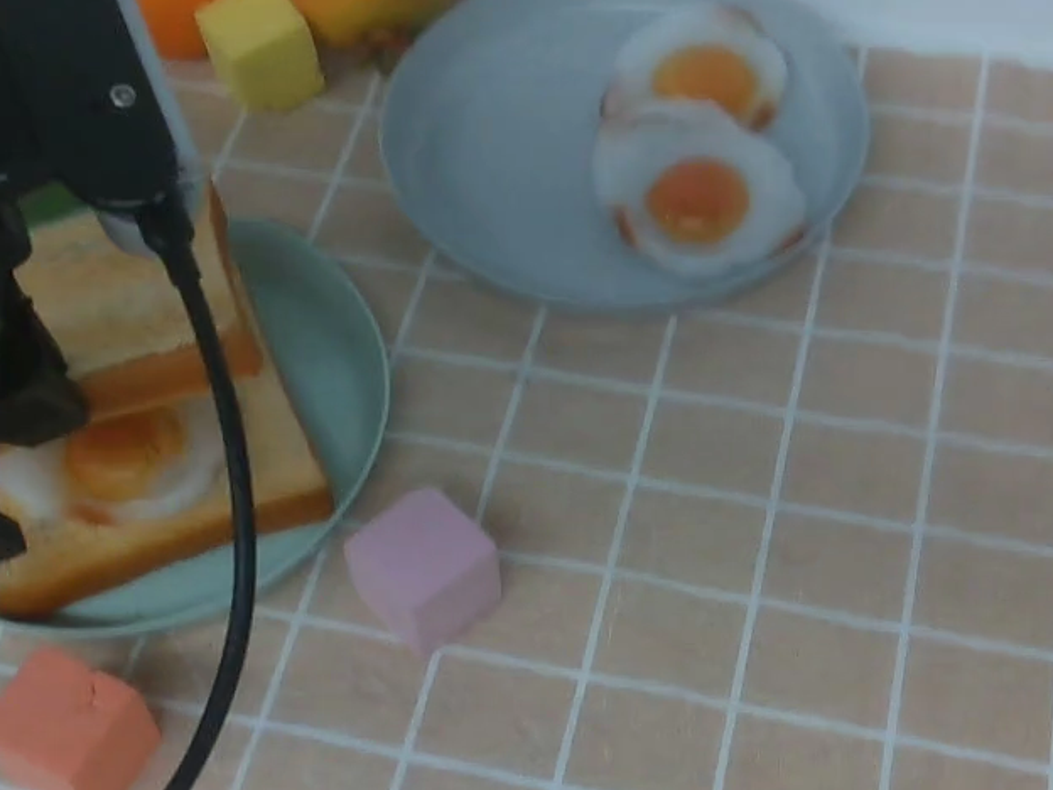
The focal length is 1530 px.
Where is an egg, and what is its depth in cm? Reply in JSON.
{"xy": [699, 58], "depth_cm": 61.1}
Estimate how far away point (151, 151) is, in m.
0.359
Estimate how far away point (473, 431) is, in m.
0.543
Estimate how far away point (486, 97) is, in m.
0.625
